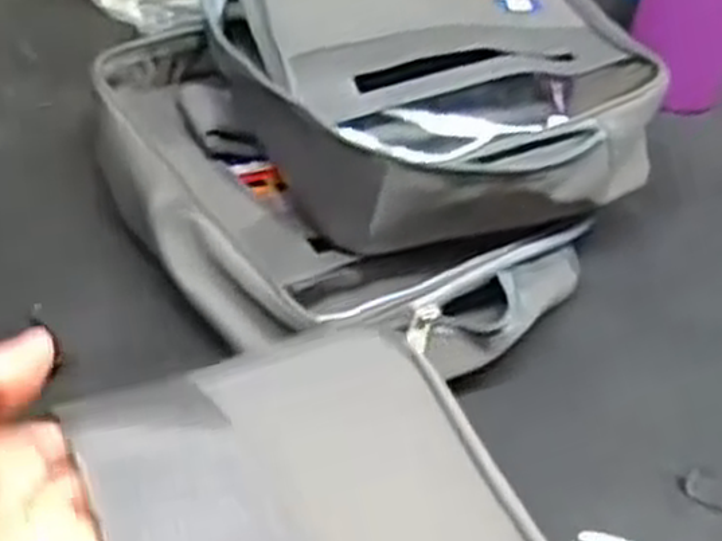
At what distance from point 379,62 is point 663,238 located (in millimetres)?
212

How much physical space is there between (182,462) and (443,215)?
0.265 meters

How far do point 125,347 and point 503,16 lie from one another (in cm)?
30.8

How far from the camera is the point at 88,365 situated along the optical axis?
1.852ft

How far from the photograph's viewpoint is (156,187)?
596 mm

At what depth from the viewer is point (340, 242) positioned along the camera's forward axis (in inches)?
23.02

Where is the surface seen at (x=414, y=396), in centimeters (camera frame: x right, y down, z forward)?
(2.1, 5.0, 42.4)

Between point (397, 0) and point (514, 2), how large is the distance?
0.076 metres

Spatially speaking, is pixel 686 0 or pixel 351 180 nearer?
pixel 351 180

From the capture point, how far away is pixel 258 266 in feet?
1.874

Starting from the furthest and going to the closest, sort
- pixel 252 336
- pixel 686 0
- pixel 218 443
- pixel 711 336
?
pixel 686 0
pixel 711 336
pixel 252 336
pixel 218 443

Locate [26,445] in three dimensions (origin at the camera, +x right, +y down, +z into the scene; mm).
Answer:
(-102, 53, 322)

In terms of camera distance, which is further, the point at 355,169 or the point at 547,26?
the point at 547,26

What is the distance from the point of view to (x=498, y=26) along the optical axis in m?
0.662

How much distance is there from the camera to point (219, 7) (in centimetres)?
62.7

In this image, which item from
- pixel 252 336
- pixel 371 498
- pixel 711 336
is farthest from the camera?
pixel 711 336

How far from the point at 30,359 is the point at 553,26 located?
1.479 ft

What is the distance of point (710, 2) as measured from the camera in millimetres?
739

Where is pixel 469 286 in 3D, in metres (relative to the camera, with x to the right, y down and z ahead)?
(0.059, 0.009, 0.577)

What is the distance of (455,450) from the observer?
413 millimetres

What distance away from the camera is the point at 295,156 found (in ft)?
1.921

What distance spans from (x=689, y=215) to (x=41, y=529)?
19.77 inches

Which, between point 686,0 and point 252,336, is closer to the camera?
point 252,336
